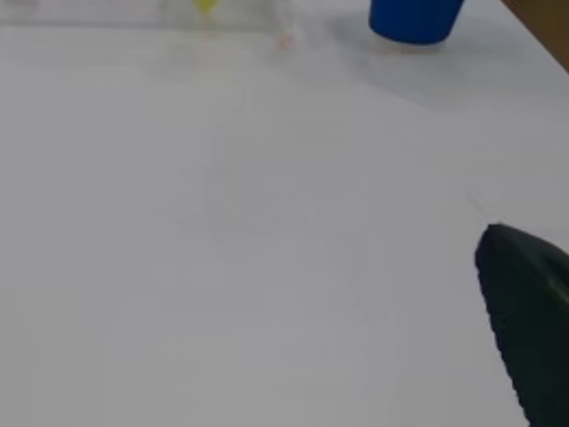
1. Work out how far the point at (397, 210) is from the camera's viewpoint.
A. 39.0 cm B. 19.5 cm C. 77.8 cm
A
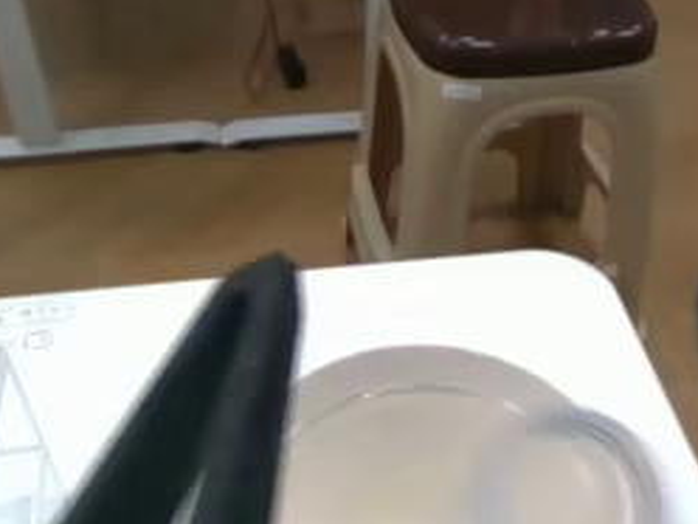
2. Work out how far the point at (688, 226) is from the camera's viewpoint.
A. 69.5 cm B. 320.4 cm C. 149.2 cm D. 688.0 cm
C
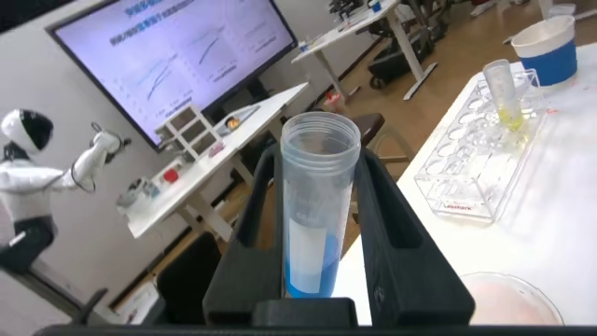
3. Work out how far the point at (90, 237) is from the camera's viewpoint.
A. 258.1 cm B. 559.6 cm
A
